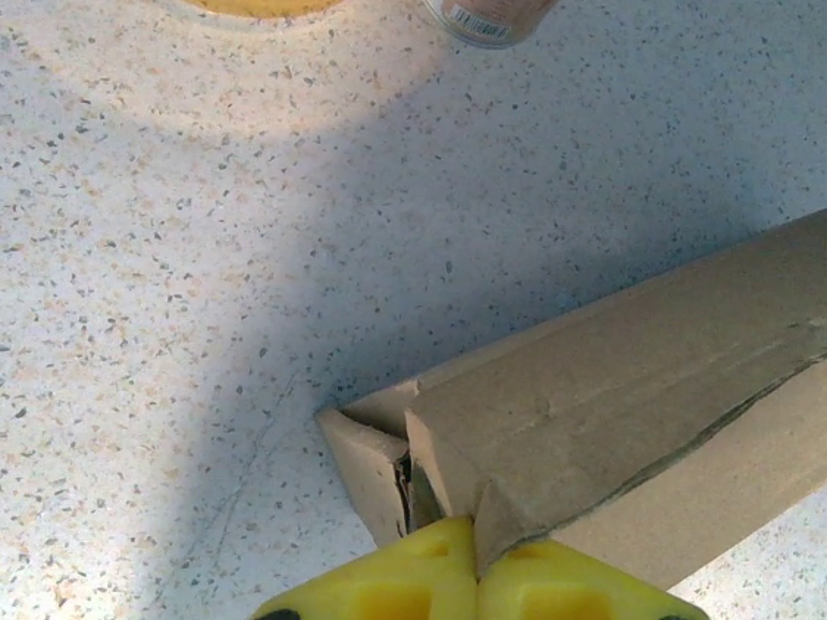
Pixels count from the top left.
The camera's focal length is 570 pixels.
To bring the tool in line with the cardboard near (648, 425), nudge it right.
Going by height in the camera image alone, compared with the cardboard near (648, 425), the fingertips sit lower.
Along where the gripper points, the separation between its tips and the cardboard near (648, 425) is 0.008m.
